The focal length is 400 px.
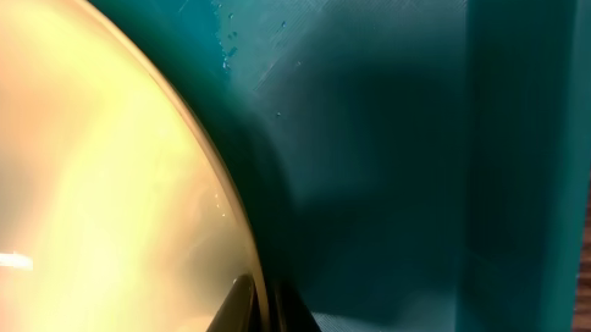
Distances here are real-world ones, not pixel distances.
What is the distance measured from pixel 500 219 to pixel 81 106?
0.10m

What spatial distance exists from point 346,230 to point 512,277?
0.03 meters

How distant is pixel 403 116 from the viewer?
0.274 ft

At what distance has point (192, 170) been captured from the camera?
0.10 m

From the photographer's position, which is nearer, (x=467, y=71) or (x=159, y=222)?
(x=467, y=71)

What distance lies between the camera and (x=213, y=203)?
9.5cm

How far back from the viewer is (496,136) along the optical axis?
7.8 centimetres

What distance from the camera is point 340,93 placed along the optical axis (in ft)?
0.28

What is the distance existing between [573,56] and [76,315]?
13.5 centimetres

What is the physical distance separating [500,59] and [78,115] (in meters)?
0.10

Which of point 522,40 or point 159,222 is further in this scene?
point 159,222

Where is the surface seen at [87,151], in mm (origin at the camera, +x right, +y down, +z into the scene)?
(-55, -4, 101)

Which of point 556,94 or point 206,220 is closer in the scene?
point 556,94

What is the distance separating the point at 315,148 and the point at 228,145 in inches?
0.79

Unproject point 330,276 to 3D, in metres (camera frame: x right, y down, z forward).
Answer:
(0.008, 0.026, 0.095)

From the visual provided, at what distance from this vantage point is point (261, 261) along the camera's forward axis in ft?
0.32

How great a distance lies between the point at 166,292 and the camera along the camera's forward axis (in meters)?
0.10

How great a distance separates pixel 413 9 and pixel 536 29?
2.1 centimetres

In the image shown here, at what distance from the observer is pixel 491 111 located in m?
0.08

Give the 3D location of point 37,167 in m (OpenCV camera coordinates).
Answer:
(-0.072, 0.001, 0.105)

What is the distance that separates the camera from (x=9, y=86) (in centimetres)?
9.9
